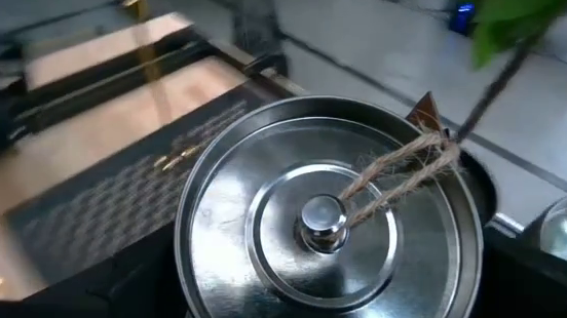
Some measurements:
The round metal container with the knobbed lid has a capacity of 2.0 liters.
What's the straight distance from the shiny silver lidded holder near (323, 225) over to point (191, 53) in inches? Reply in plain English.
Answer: roughly 22.6 in
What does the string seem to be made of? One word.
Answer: Jute
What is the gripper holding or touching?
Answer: Nothing clearly visible
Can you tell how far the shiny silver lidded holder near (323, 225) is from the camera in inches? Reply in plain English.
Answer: The shiny silver lidded holder near (323, 225) sits about 3.1 in away.
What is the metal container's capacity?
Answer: The metal container's capacity is 2.0 liters.
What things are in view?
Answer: Metal lid with knob, twine, green leaf, dark textured mat
